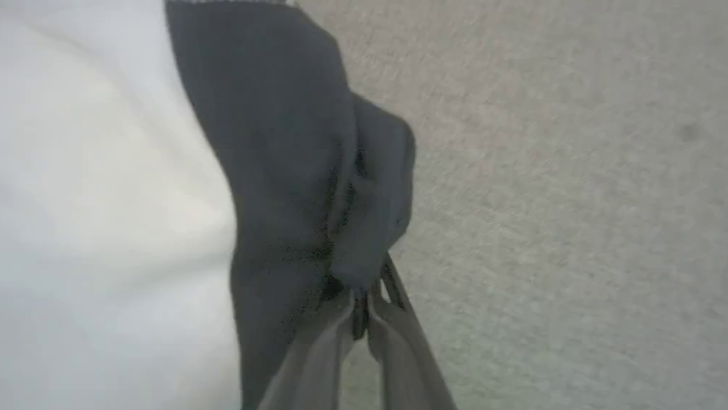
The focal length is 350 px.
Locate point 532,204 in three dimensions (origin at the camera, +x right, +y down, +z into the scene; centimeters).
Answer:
(5.9, 0.0, 12.8)

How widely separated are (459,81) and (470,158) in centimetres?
3.2

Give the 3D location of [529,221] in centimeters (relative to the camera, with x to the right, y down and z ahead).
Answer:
(5.8, 0.6, 12.6)

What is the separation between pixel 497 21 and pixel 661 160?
8.4cm

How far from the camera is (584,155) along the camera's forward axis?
0.137 meters

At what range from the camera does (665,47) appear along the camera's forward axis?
6.19 inches

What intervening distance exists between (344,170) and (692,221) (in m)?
0.131

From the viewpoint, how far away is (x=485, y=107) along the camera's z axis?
13.8 cm

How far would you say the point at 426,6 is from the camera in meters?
0.151

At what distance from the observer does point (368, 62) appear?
140mm

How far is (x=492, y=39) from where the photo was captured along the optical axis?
14.8 cm

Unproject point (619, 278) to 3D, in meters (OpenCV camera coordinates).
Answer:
(0.089, 0.026, 0.125)

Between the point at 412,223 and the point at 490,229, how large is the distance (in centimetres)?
2.7

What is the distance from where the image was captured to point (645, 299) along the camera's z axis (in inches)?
4.87

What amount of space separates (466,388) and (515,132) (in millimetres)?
92

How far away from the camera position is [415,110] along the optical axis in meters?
0.135

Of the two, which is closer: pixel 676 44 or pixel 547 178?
pixel 547 178

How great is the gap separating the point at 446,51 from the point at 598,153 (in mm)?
70

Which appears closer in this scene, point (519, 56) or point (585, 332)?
point (585, 332)

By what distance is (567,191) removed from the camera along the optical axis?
0.132 meters

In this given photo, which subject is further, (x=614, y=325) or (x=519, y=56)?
(x=519, y=56)
